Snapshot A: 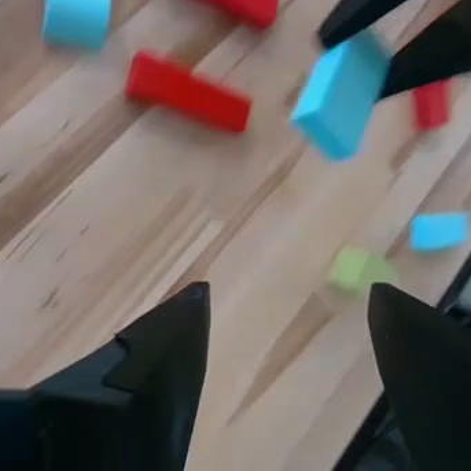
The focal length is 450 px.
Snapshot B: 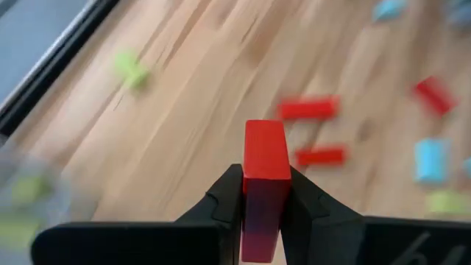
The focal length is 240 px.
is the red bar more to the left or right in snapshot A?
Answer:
right
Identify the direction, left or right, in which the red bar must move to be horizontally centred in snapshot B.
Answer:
left
